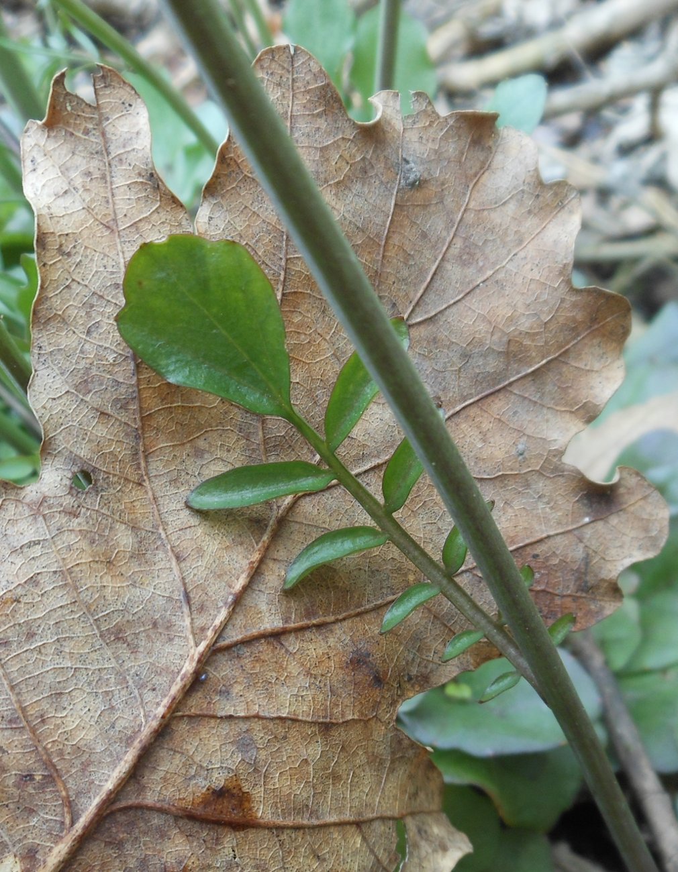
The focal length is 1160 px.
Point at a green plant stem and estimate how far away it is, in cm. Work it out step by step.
Position in the image: (415, 552)
Edges: (290, 418), (533, 685)
Span in the image = sqrt((533 - 290)^2 + (685 - 418)^2) = 361 px
Real span ≈ 3.4 cm
Depth = focal length * real span / span in the image = 1160 * 3.4 / 361 = 10.9 cm
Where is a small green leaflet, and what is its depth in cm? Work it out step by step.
Position in the image: (209, 322)
Edges: (139, 250), (291, 412)
Span in the image = sqrt((291 - 139)^2 + (412 - 250)^2) = 222 px
Real span ≈ 1.9 cm
Depth = focal length * real span / span in the image = 1160 * 1.9 / 222 = 9.9 cm
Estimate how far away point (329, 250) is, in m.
0.084
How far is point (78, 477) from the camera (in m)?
0.117
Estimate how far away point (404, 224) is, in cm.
12.5
